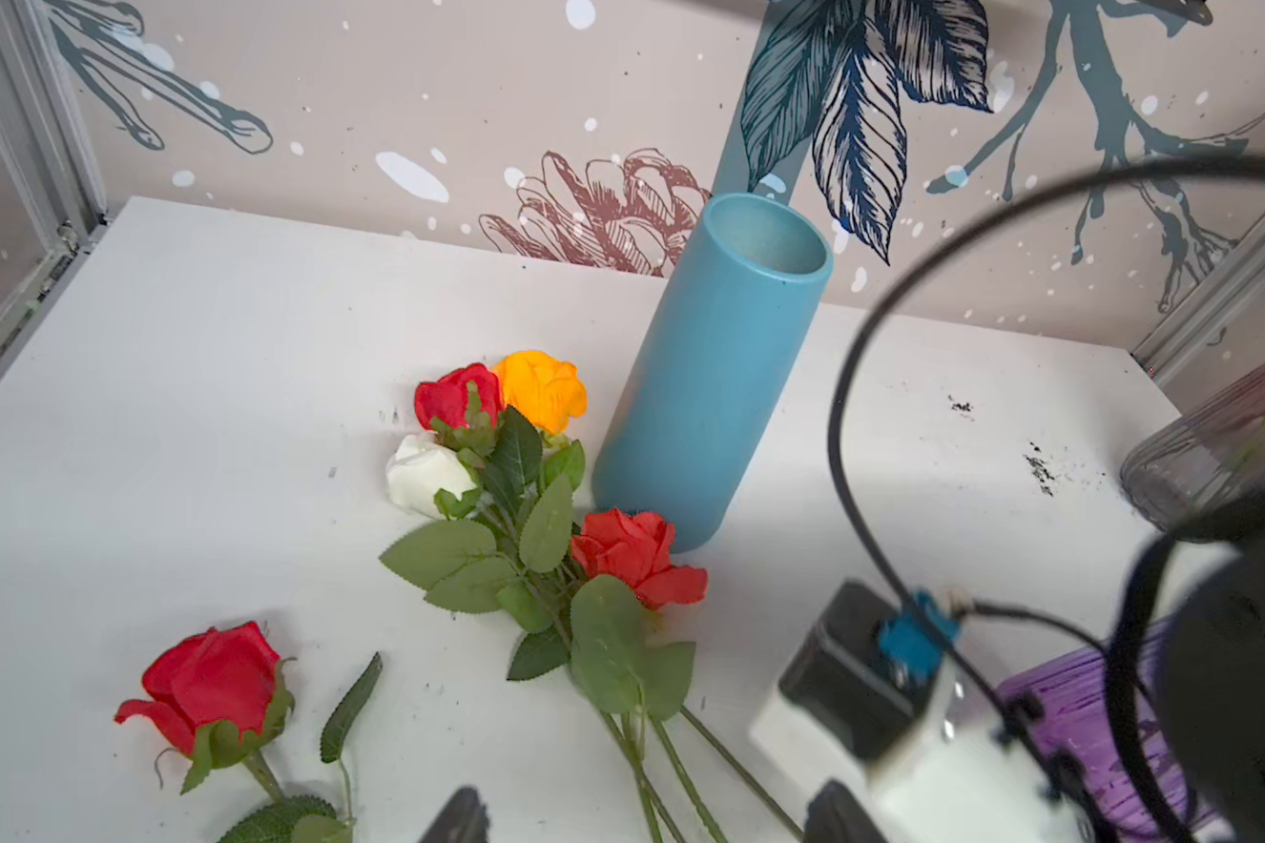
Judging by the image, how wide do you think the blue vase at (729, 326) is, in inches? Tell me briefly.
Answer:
In reality, the blue vase at (729, 326) is 3.2 inches wide.
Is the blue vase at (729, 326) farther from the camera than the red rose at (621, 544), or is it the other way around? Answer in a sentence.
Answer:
Given the blue vase at (729, 326) and the red rose at (621, 544), the farther one from the lens is the red rose.
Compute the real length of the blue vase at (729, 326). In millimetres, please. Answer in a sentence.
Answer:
The span of the blue vase at (729, 326) along its longest direction is 186 millimetres.
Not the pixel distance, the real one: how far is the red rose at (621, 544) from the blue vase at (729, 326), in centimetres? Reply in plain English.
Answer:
Straight-line distance, the red rose at (621, 544) to the blue vase at (729, 326): 13.5 centimetres.
